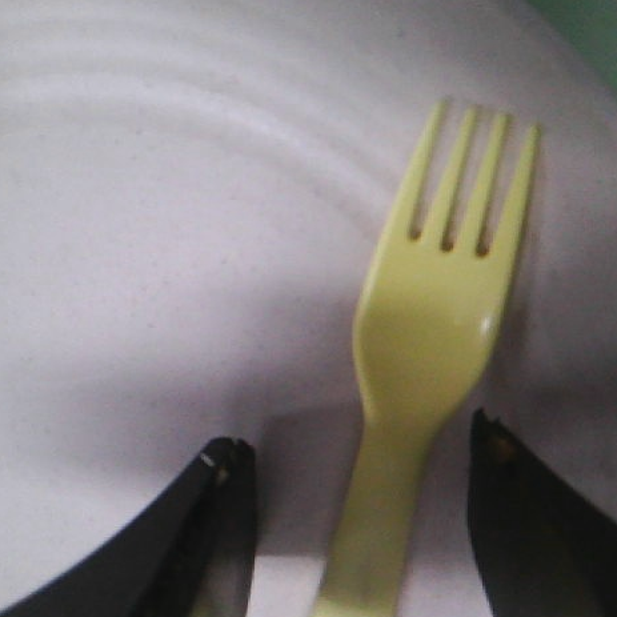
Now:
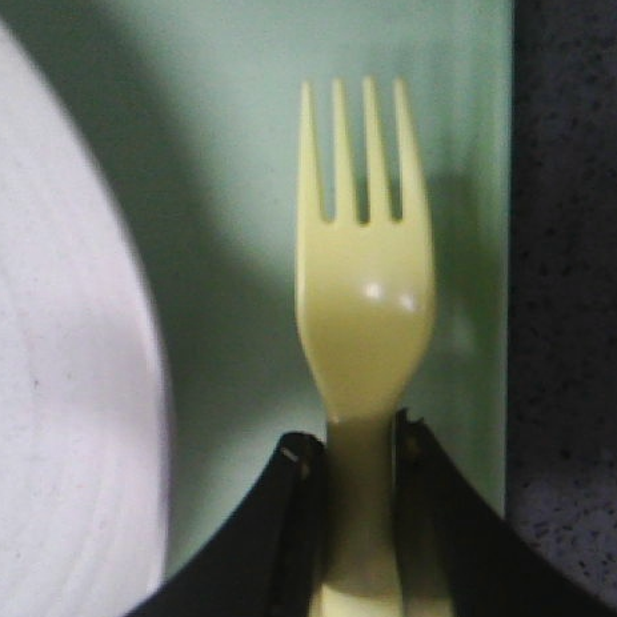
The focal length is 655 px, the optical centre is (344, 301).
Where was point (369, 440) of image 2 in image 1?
moved
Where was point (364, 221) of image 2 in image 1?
moved
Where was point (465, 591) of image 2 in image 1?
on the gripper
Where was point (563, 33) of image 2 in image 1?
out of view
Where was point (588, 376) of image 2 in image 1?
out of view
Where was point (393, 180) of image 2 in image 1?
moved
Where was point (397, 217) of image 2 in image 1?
moved
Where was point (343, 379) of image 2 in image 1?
moved
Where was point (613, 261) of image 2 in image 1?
out of view
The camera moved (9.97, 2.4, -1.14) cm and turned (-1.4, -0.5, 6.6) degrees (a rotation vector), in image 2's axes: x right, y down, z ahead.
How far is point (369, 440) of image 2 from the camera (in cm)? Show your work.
Same point in image 1: it moved, so can't triangulate
Depth by eye ~ 10.9 cm
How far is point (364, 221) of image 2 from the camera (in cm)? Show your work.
Same point in image 1: it moved, so can't triangulate
Depth by eye ~ 11.8 cm
